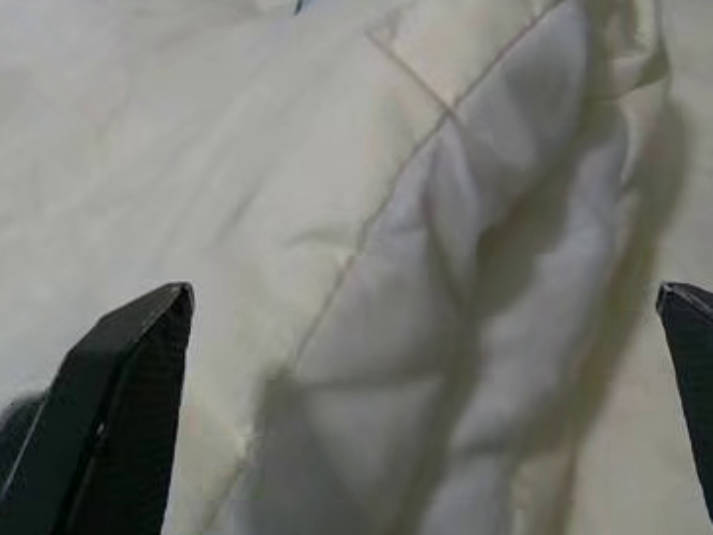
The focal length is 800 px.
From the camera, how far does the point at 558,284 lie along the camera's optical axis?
0.668 feet

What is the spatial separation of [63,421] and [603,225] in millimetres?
167

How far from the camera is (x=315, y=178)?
0.18m

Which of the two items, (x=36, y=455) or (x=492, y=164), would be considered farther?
(x=492, y=164)

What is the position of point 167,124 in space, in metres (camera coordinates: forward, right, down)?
(0.258, -0.062, -0.047)

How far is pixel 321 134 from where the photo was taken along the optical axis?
187 mm

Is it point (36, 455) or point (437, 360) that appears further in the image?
point (437, 360)

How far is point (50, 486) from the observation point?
7.4 centimetres

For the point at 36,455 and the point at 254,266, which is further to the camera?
the point at 254,266

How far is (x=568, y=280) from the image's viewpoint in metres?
0.20

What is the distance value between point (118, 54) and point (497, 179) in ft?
0.60

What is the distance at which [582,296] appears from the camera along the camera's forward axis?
8.10 inches

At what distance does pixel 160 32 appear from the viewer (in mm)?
310

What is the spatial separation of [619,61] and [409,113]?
0.09m

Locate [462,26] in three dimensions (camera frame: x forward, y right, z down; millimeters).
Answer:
(197, 27, -61)

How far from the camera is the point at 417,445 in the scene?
0.17 meters

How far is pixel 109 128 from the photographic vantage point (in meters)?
0.28

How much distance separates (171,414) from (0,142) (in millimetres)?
242

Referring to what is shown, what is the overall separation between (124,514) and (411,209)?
102 millimetres

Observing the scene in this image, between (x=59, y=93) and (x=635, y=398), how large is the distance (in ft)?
0.78

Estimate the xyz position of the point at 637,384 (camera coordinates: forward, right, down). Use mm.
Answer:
(216, 75, 31)
